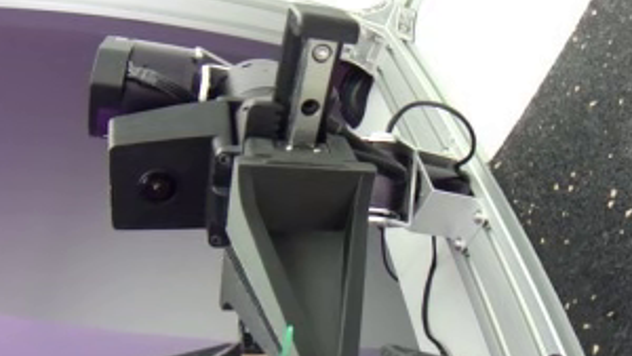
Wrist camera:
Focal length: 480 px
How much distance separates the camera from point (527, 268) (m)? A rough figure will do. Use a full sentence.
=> Point (527, 268) is at a depth of 0.38 meters.
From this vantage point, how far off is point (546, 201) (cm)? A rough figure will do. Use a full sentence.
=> The range from the camera to point (546, 201) is 40 centimeters.
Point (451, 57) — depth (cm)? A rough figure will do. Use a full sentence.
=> The distance from the camera to point (451, 57) is 61 centimeters.
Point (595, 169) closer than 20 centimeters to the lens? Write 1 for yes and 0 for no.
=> 0
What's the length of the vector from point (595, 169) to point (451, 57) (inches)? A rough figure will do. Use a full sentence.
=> The distance of point (595, 169) from point (451, 57) is about 12 inches.
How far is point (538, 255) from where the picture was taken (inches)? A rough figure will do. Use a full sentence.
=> The camera is separated from point (538, 255) by 16 inches.
